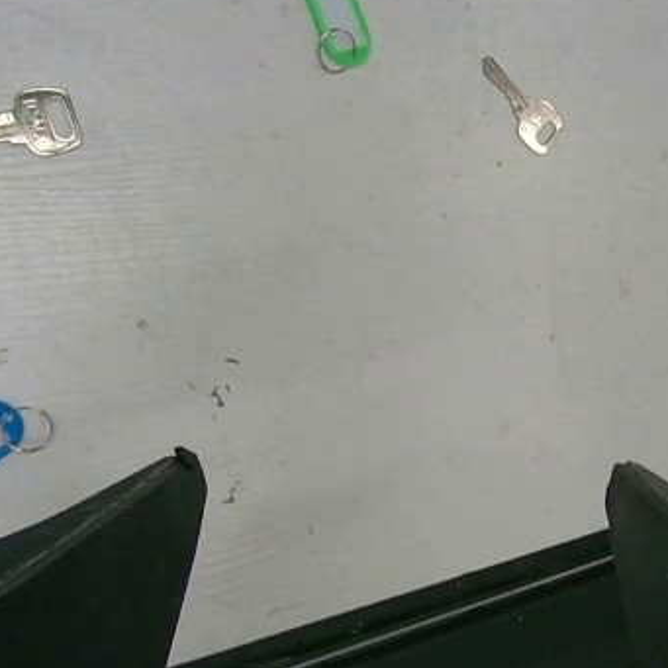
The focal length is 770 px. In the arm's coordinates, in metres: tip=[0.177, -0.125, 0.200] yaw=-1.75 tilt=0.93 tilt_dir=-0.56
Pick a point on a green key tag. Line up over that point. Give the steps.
Green key tag: pixel (337, 14)
Going straight down, the gripper lands at: (216, 408)
Offset right in the image ≈ 0.051 m
Offset up in the image ≈ 0.170 m
Image right, in the arm's axes = (cos(yaw), sin(yaw)) = (cos(-1.75), sin(-1.75)) = (-0.178, -0.984)
Image up, in the arm's axes = (-sin(yaw), cos(yaw)) = (0.984, -0.178)
Move = offset right × image right + offset up × image up = 0.051 × (-0.178, -0.984) + 0.170 × (0.984, -0.178) = (0.158, -0.080) m
New position = tip + move = (0.177, -0.125) + (0.158, -0.080) = (0.335, -0.205) m
Distance to move = √(0.158² + (-0.080)²) = 0.177 m
Already lined up (within 0.02 m)? 0.177 ≥ 0.02, so no
